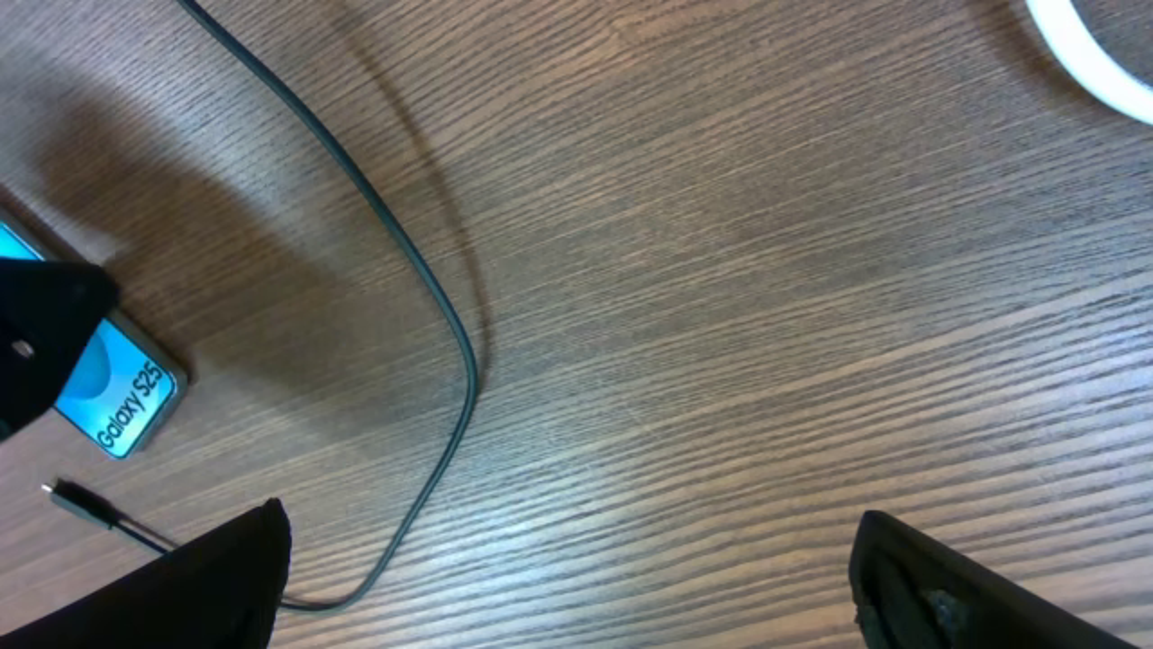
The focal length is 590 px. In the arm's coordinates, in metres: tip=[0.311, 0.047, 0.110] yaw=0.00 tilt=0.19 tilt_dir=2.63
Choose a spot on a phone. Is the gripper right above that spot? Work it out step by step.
Phone: pixel (127, 384)
Going straight down, the gripper lands at: (628, 310)
Error right in the picture ≈ -0.215 m
Error up in the picture ≈ -0.045 m
Picture right, in the arm's axes = (cos(yaw), sin(yaw)) = (cos(0.00), sin(0.00)) = (1.000, 0.000)
Picture up, in the arm's axes = (-sin(yaw), cos(yaw)) = (0.000, 1.000)
Move = error right * picture right + error up * picture up = -0.215 * (1.000, 0.000) + (-0.045) * (0.000, 1.000) = (-0.215, -0.045) m
Target = tip + move = (0.311, 0.047) + (-0.215, -0.045) = (0.096, 0.002) m
Length of the move = sqrt((-0.215)^2 + (-0.045)^2) = 0.220 m
Lined up (within 0.02 m)? 0.220 >= 0.02, so no
